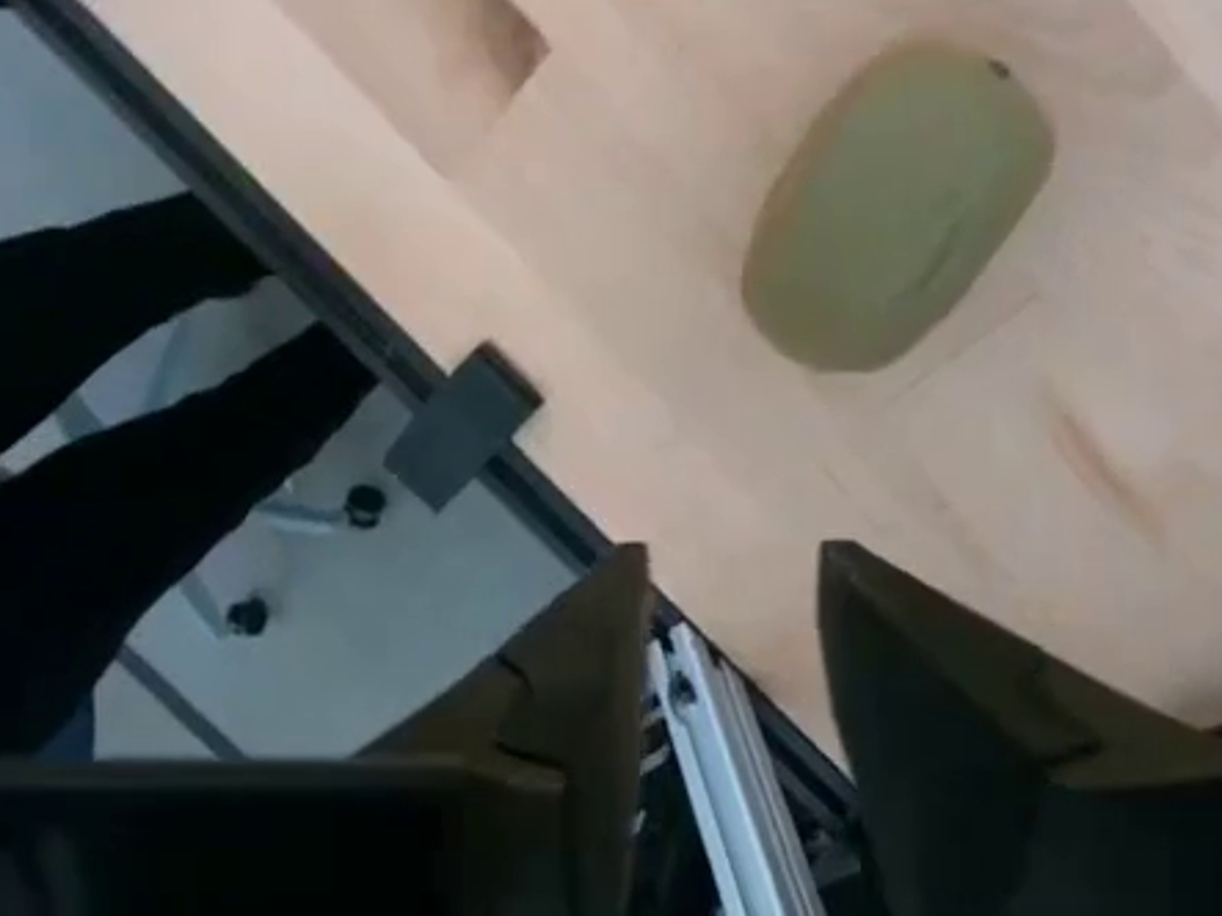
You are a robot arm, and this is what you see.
Query: To pick up the brown-green oval fruit located at 919,169, how wide is it across in centimetres? No need to be exact. Just the number.
Result: 4
Query: Quick question, how long is the brown-green oval fruit located at 919,169 in centimetres? No need to be exact. Just the number.
Result: 7
